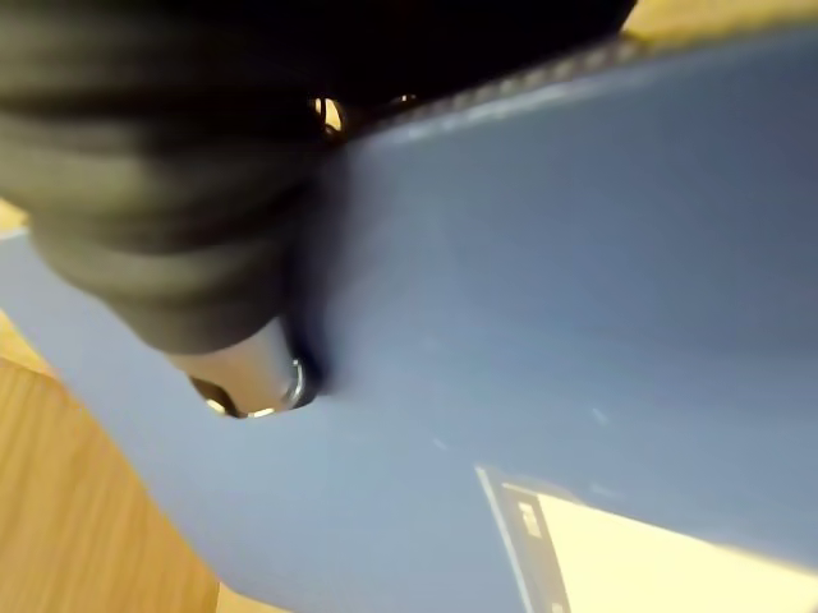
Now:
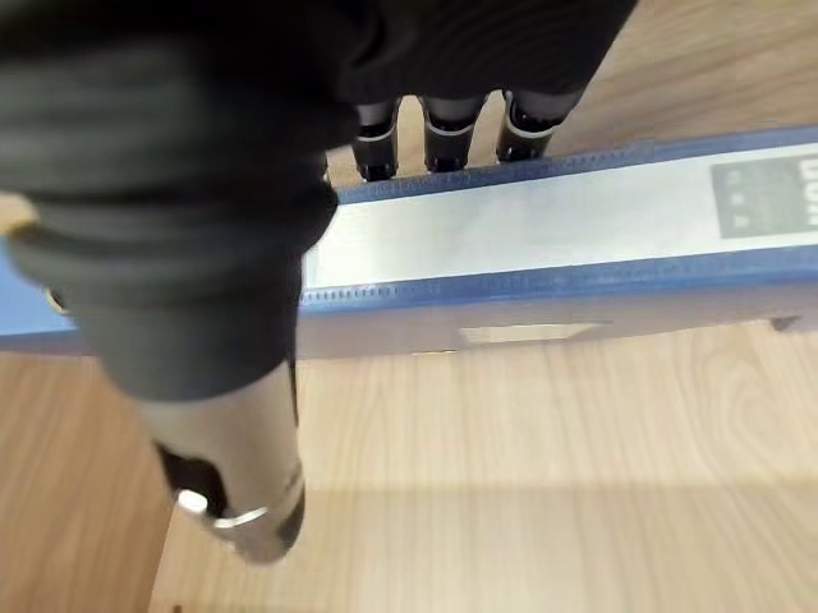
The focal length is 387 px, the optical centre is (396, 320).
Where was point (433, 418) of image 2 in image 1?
hidden
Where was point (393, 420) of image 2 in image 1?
hidden
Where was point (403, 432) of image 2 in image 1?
hidden
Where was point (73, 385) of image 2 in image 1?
[106, 486]
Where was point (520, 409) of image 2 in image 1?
hidden
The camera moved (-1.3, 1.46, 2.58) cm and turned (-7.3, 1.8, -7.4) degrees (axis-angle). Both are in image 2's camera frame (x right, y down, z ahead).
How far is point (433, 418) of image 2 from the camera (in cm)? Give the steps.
Match in image 1: hidden, so can't triangulate
Depth ≈ 32.8 cm
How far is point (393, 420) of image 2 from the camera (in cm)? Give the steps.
Match in image 1: hidden, so can't triangulate
Depth ≈ 33.8 cm
